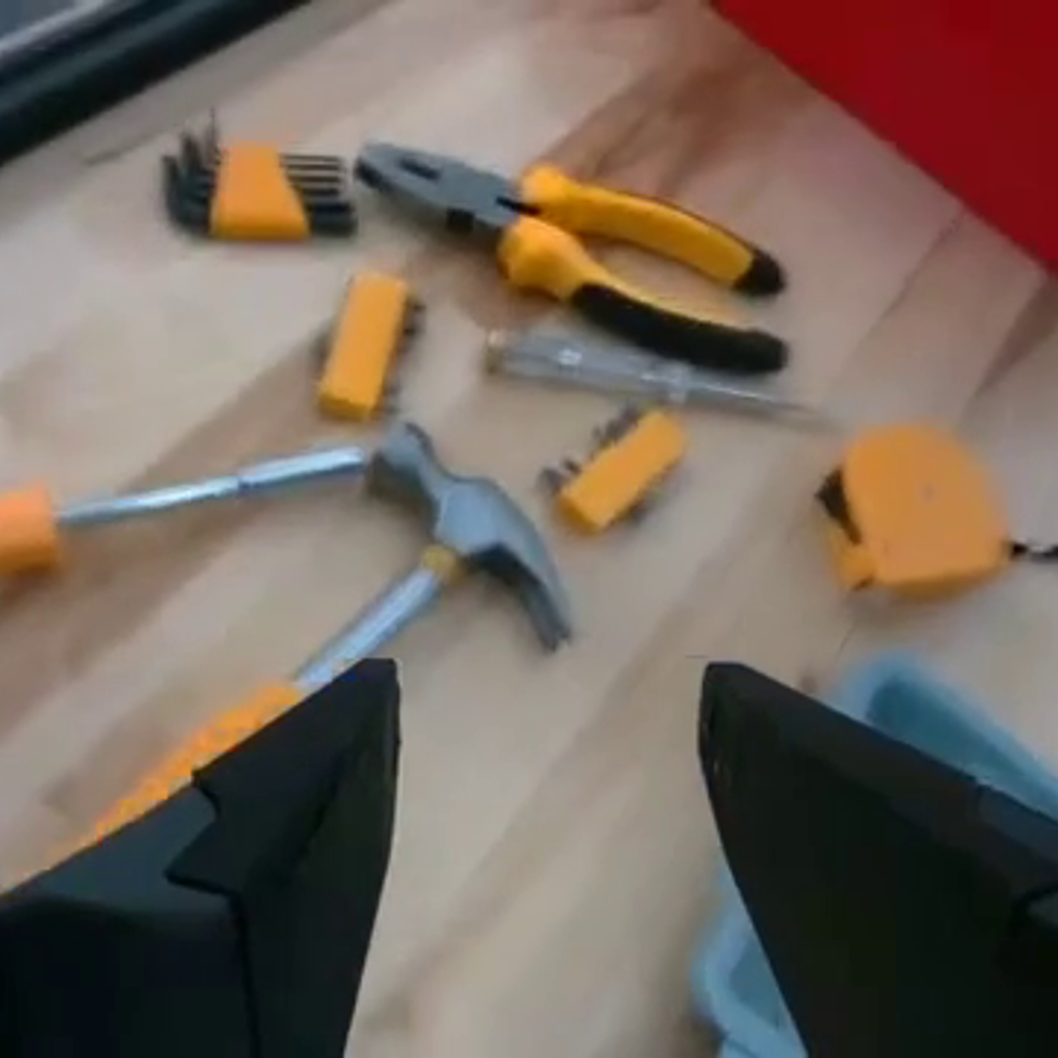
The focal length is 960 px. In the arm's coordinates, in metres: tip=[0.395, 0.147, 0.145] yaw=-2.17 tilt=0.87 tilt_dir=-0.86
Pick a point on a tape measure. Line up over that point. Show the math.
Tape measure: pixel (915, 506)
Going straight down, the gripper lands at: (352, 878)
Error right in the picture ~ 0.175 m
Error up in the picture ~ 0.120 m
Picture right, in the arm's axes = (cos(yaw), sin(yaw)) = (cos(-2.17), sin(-2.17)) = (-0.564, -0.826)
Picture up, in the arm's axes = (-sin(yaw), cos(yaw)) = (0.826, -0.564)
Move = error right * picture right + error up * picture up = 0.175 * (-0.564, -0.826) + 0.120 * (0.826, -0.564) = (0.000, -0.212) m
Target = tip + move = (0.395, 0.147) + (0.000, -0.212) = (0.395, -0.065) m
Distance to move = sqrt(0.000**2 + (-0.212)**2) = 0.212 m
Lined up before the move (within 0.02 m)? 0.212 >= 0.02, so no
